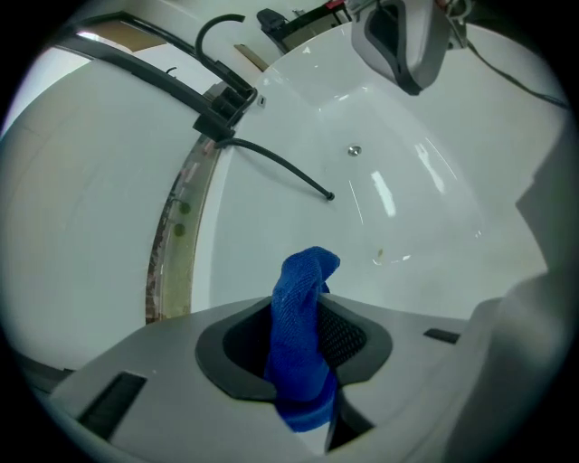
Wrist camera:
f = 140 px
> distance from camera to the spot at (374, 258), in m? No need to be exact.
~0.38 metres
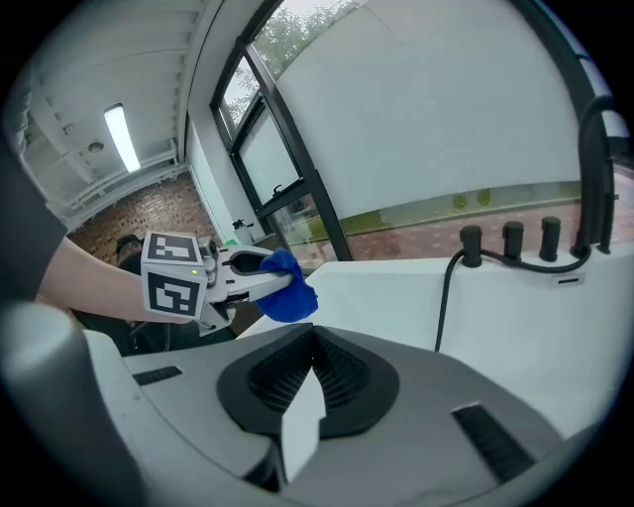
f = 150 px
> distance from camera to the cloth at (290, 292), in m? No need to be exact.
~0.23 metres
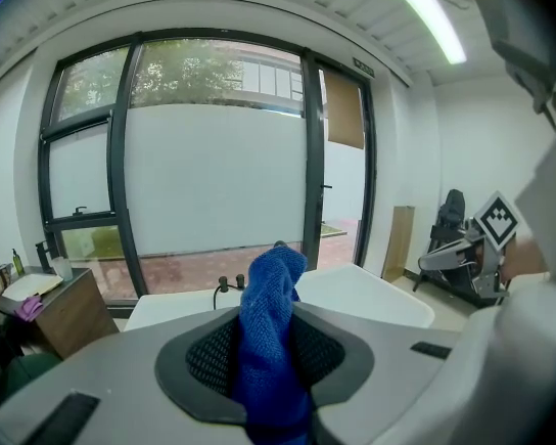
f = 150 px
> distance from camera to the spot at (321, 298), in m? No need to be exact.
~0.84 metres
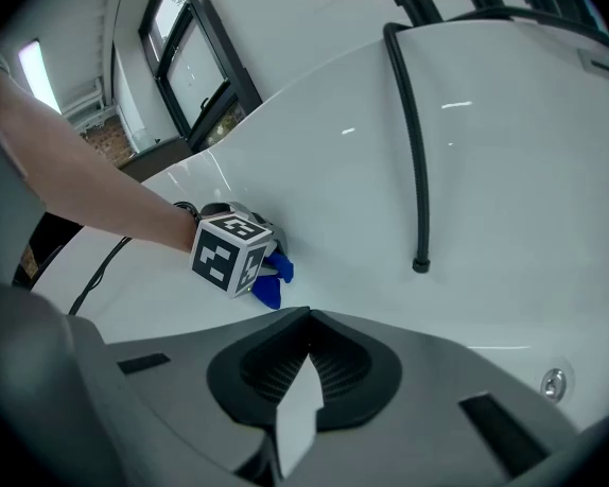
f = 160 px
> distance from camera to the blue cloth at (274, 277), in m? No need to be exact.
~0.32 metres
